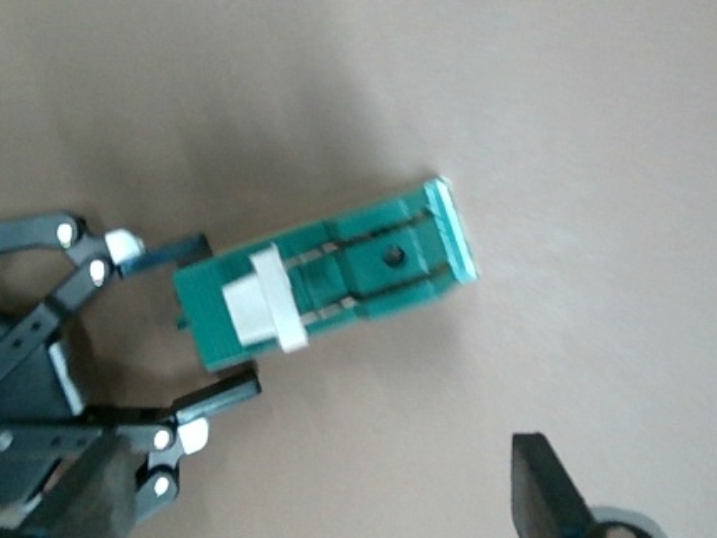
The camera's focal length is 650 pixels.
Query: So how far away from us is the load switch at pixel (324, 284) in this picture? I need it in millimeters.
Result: 260
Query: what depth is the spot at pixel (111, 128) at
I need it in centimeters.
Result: 28.9
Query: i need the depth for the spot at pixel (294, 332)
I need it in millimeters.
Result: 250
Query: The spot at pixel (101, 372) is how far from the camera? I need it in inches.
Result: 12.0
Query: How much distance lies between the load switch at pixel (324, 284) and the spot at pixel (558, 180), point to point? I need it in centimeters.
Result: 11.4
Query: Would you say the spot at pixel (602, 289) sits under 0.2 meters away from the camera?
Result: No
